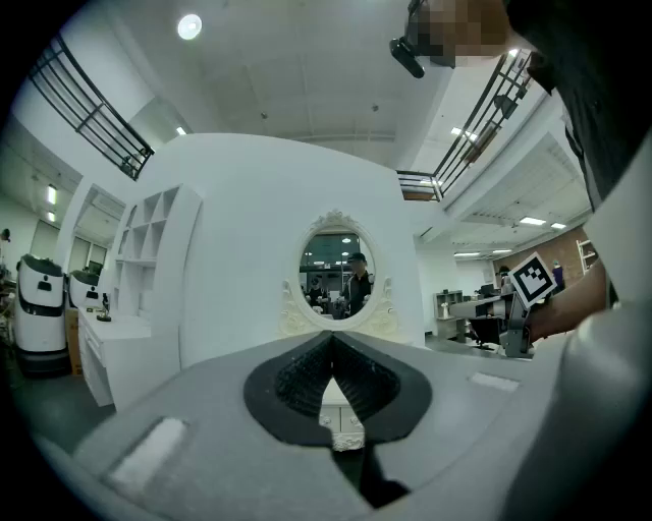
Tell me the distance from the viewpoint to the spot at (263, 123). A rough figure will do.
361 cm
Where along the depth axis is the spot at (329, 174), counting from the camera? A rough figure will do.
109 cm
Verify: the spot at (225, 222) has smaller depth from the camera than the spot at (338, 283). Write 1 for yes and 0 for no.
0
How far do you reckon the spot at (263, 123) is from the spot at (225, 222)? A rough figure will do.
471 cm
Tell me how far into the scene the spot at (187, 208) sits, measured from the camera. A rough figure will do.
97 cm
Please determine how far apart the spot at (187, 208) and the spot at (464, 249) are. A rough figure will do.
622 cm
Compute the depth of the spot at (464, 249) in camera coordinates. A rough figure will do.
394 cm
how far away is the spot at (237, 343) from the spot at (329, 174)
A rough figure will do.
133 cm
